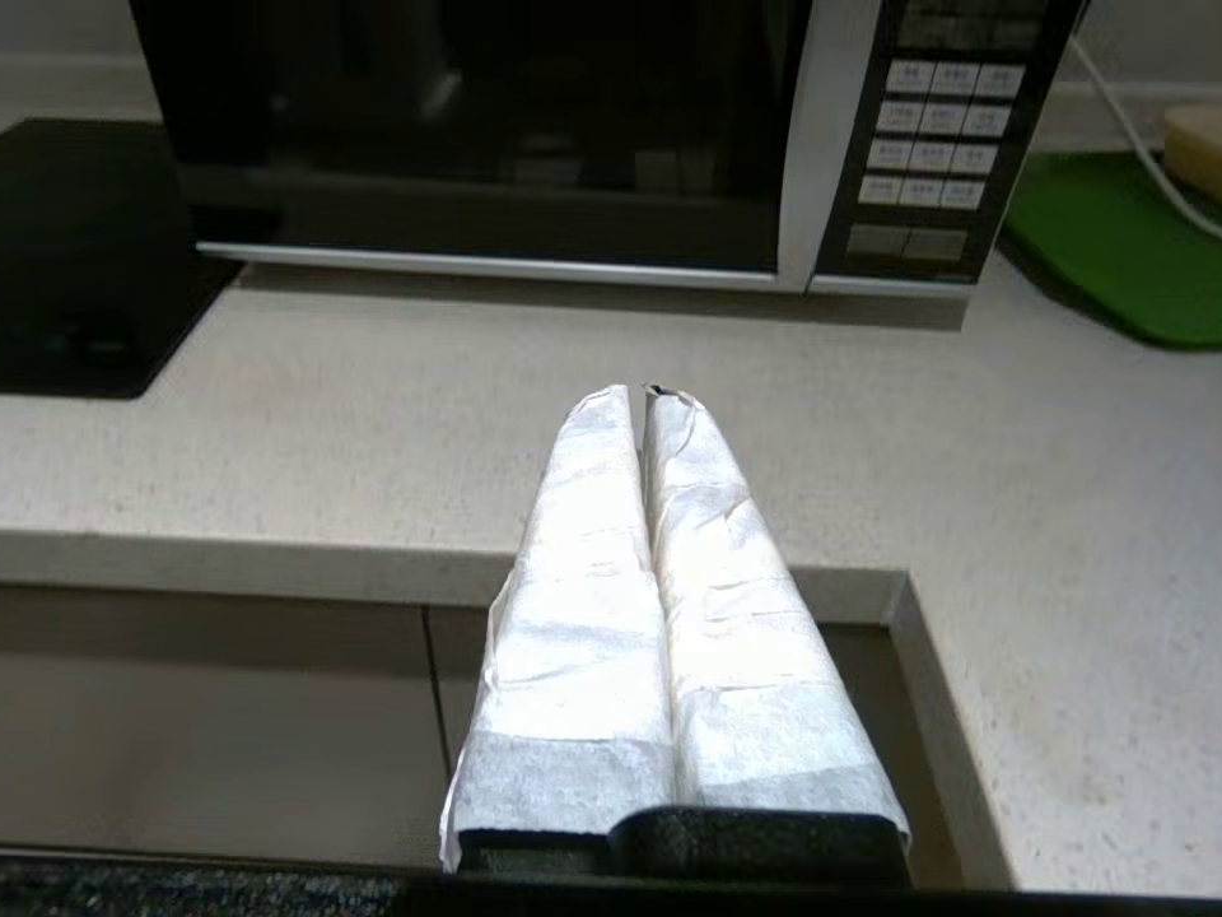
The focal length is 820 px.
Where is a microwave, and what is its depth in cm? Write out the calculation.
Position in the image: (726, 144)
Edges: (173, 149), (1026, 149)
Apparent span = 1026 − 173 = 853 px
Real span ≈ 48.1 cm
Depth = focal length × real span ÷ apparent span = 820 × 48.1 ÷ 853 = 46.2 cm
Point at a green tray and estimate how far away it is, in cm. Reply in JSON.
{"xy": [1200, 294], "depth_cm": 53.7}
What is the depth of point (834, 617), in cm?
38.0
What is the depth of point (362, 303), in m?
0.52
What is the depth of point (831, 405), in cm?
43.9
